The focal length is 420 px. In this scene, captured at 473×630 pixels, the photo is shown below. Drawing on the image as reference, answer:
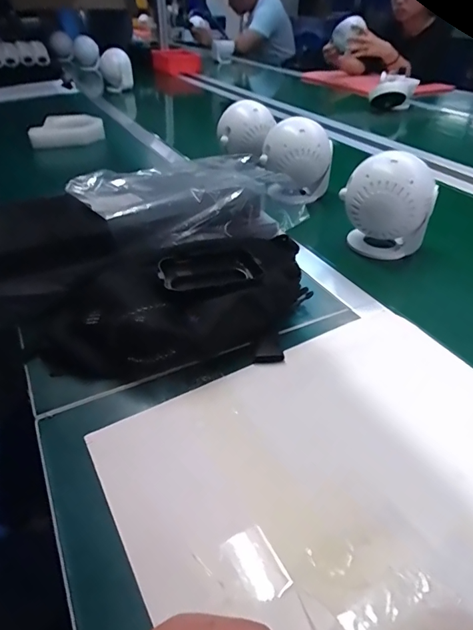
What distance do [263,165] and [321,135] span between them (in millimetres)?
104

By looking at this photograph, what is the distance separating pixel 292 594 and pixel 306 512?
5.7 centimetres

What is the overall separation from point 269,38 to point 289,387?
243.3 centimetres

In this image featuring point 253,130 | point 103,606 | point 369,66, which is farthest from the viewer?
point 369,66

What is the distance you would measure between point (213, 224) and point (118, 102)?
1.222 metres

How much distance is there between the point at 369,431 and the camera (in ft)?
1.167

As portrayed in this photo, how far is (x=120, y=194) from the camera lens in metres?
0.537

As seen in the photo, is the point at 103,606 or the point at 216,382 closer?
the point at 103,606

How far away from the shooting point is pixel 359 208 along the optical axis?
54.1cm

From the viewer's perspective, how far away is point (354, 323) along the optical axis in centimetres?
46.6

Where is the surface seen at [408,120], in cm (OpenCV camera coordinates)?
(54.5, -61.7, 132.9)

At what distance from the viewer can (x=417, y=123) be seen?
4.403 ft

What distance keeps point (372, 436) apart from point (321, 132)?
1.695 ft

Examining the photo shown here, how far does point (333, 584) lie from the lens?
0.261 meters

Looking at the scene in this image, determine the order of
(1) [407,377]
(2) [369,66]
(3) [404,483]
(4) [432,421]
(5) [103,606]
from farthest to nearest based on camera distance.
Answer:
(2) [369,66] → (1) [407,377] → (4) [432,421] → (3) [404,483] → (5) [103,606]

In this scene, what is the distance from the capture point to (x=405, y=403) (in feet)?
1.238

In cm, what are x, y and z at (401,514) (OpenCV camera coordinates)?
(11.5, 13.9, 29.1)

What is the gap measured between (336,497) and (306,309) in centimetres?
22.2

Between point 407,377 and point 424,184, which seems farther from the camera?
point 424,184

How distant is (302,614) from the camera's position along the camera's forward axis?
0.247 m

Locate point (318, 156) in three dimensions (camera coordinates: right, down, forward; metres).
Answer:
(0.136, -0.264, 0.698)

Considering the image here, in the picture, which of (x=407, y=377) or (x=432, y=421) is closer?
(x=432, y=421)

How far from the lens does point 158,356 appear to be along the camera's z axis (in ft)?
1.324
